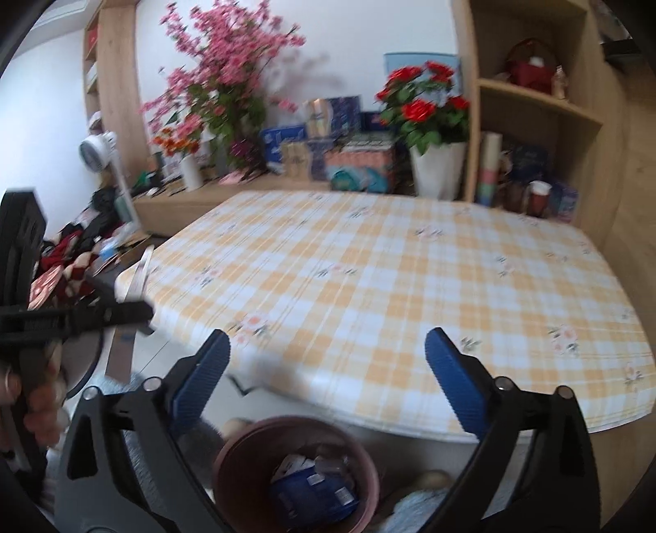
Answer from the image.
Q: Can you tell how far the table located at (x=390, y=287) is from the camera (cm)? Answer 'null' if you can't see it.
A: 38.3
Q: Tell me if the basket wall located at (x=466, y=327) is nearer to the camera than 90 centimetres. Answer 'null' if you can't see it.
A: null
